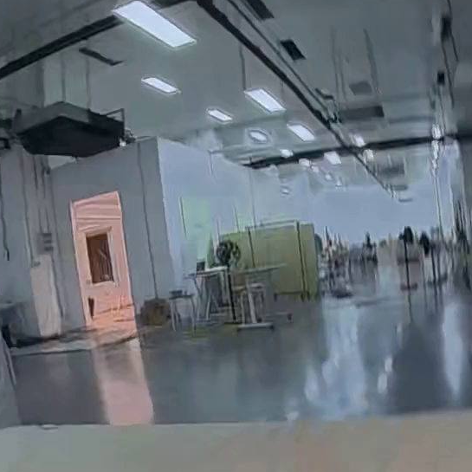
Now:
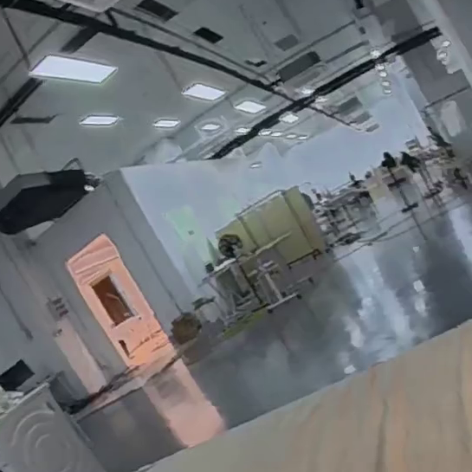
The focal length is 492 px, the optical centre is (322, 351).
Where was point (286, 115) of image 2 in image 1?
[331, 154]
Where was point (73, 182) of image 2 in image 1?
[110, 130]
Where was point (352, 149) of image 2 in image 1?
[378, 211]
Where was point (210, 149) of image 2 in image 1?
[249, 156]
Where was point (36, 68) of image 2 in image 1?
[121, 8]
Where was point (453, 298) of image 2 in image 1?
[415, 387]
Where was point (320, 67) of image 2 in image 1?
[380, 122]
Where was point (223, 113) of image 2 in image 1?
[274, 127]
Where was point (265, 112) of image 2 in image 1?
[313, 143]
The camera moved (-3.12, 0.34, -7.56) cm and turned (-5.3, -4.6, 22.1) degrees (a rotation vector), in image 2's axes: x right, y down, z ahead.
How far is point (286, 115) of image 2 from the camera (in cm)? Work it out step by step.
Same point in image 1: (331, 154)
Lens distortion: too large to triangulate
Depth ≈ 717.4 cm
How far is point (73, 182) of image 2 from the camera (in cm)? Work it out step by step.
Same point in image 1: (110, 130)
Lens distortion: too large to triangulate
Depth ≈ 675.9 cm
